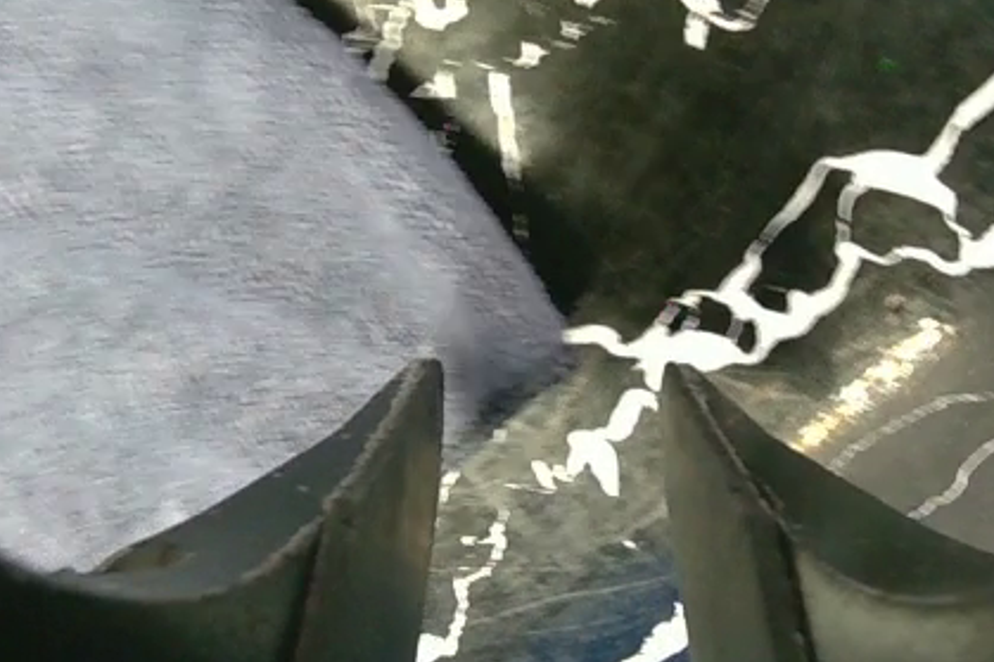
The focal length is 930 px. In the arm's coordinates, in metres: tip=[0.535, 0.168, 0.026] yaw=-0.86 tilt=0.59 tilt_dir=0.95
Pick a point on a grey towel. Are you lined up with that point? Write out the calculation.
Grey towel: pixel (119, 236)
Going straight down, the gripper lands at: (563, 345)
Error right in the picture ≈ -0.084 m
Error up in the picture ≈ 0.017 m
Picture right, in the arm's axes = (cos(yaw), sin(yaw)) = (cos(-0.86), sin(-0.86)) = (0.652, -0.758)
Picture up, in the arm's axes = (-sin(yaw), cos(yaw)) = (0.758, 0.652)
Move = error right × picture right + error up × picture up = -0.084 × (0.652, -0.758) + 0.017 × (0.758, 0.652) = (-0.042, 0.075) m
New position = tip + move = (0.535, 0.168) + (-0.042, 0.075) = (0.493, 0.243) m
Distance to move = √((-0.042)² + 0.075²) = 0.086 m
Lined up (within 0.02 m)? 0.086 ≥ 0.02, so no
